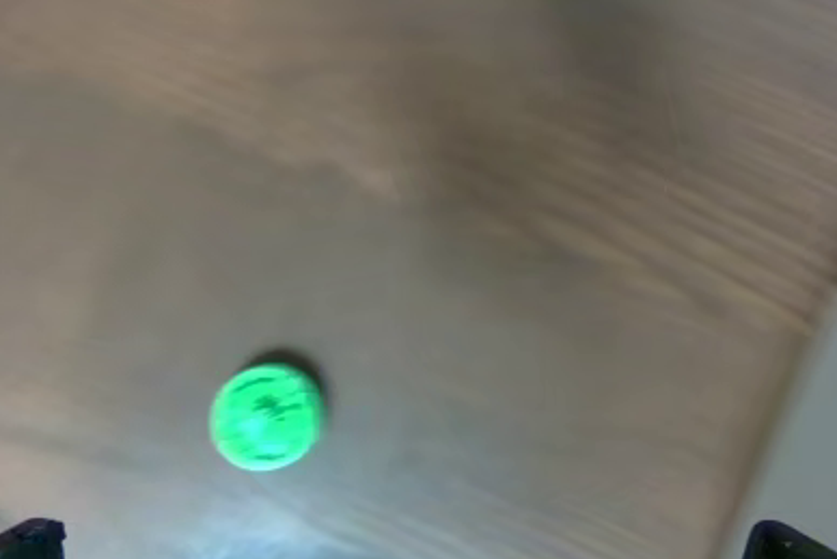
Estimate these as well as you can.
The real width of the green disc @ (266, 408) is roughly 6 centimeters.
